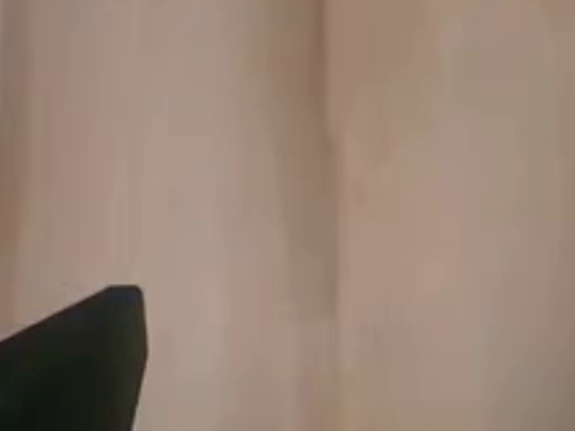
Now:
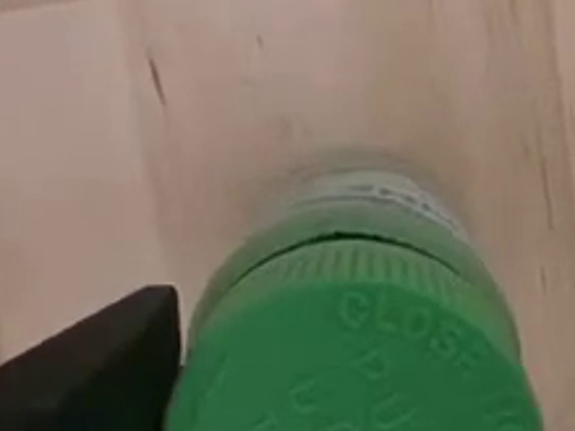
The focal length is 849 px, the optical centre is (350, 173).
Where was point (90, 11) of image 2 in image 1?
hidden
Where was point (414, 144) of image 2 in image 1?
out of view
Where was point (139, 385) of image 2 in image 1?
on the gripper
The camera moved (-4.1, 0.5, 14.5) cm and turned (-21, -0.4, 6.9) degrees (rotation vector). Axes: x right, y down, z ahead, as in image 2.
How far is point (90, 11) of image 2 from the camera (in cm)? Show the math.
Same point in image 1: hidden, so can't triangulate
Estimated depth ≈ 18.2 cm
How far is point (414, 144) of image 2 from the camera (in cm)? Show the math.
Same point in image 1: out of view, so can't triangulate
Estimated depth ≈ 18.4 cm
